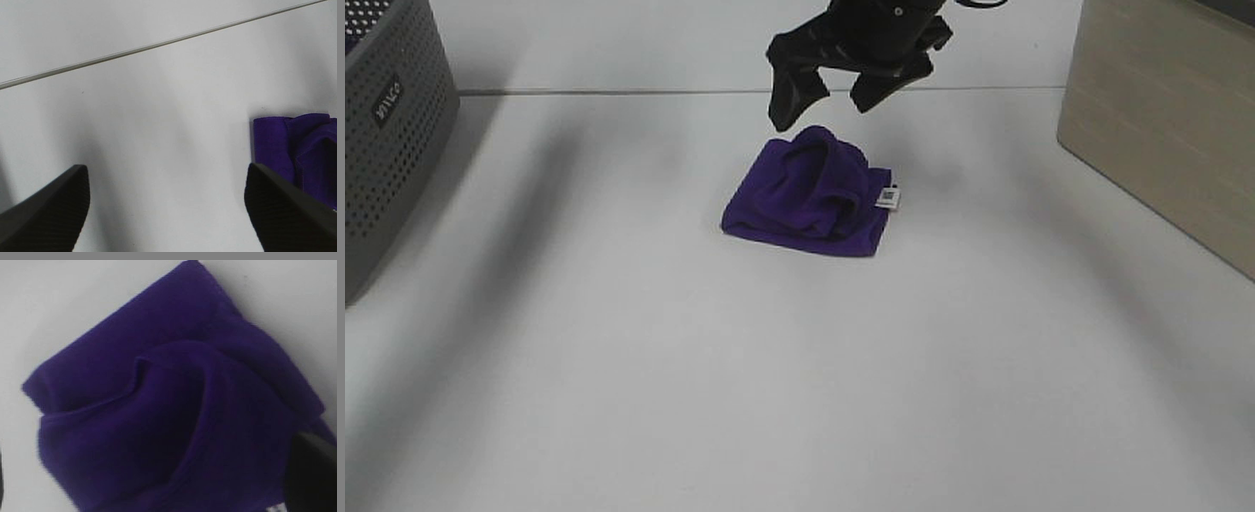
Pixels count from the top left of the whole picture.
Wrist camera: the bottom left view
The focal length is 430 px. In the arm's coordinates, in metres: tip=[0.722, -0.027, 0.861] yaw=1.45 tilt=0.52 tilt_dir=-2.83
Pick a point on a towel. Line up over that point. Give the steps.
Towel: at (175, 448)
Where the gripper would land: (177, 440)
Offset right in the picture ≈ -0.002 m
Offset up in the picture ≈ -0.003 m
Picture right, in the arm's axes = (cos(yaw), sin(yaw)) = (cos(1.45), sin(1.45)) = (0.121, 0.993)
Picture up, in the arm's axes = (-sin(yaw), cos(yaw)) = (-0.993, 0.121)
Move = offset right * picture right + offset up * picture up = -0.002 * (0.121, 0.993) + (-0.003) * (-0.993, 0.121) = (0.003, -0.002) m
Target = tip + move = (0.722, -0.027) + (0.003, -0.002) = (0.725, -0.029) m
Distance to move = sqrt(0.003^2 + (-0.002)^2) = 0.004 m
Lined up to begin with (within 0.02 m)? 0.004 < 0.02, so yes
